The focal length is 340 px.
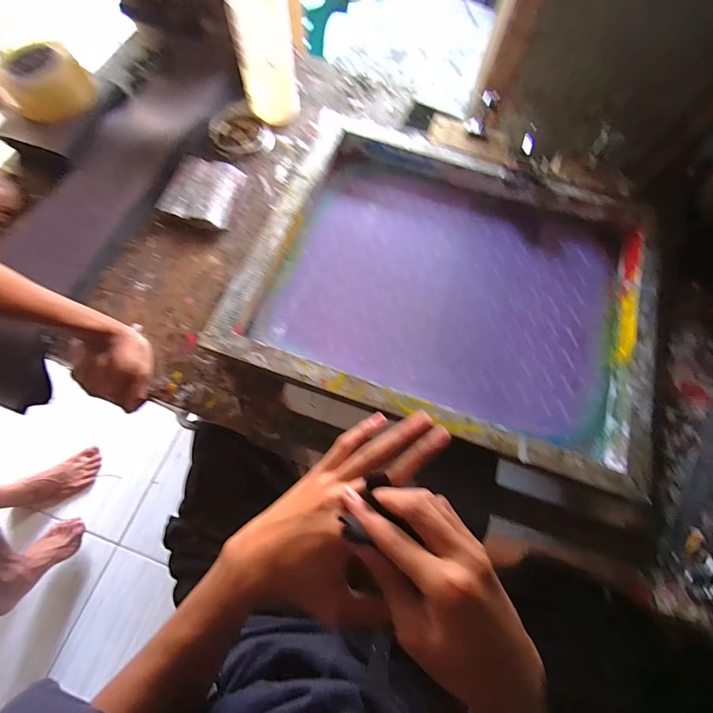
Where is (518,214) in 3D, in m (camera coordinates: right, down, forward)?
(0.252, -0.220, 0.535)

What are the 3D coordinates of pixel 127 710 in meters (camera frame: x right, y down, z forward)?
(-0.169, 0.263, 0.255)

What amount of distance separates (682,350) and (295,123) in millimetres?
701

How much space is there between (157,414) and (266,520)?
984mm

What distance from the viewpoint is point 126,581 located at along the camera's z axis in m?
0.895

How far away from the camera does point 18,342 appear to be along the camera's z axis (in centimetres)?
44.5

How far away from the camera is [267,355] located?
0.422 m

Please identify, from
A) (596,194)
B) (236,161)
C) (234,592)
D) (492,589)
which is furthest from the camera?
(236,161)

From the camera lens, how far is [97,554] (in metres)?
0.890

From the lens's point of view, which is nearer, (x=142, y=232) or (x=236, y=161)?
(x=142, y=232)

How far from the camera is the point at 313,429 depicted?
43.6 cm

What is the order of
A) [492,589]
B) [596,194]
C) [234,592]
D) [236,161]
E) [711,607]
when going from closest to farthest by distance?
[492,589], [234,592], [711,607], [596,194], [236,161]

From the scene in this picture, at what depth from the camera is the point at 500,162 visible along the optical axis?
519 millimetres

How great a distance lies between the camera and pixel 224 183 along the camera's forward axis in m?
0.533

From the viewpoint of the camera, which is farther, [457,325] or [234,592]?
[457,325]

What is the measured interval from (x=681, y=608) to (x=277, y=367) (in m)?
0.525

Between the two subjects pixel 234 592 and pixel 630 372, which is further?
pixel 630 372

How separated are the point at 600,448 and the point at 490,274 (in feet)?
0.883

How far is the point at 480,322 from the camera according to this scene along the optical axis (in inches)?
19.09

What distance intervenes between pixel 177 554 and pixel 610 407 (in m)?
0.592

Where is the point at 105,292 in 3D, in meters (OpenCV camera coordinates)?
(-0.358, -0.092, 0.490)

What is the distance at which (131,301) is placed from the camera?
0.489m

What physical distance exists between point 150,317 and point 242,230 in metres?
0.185
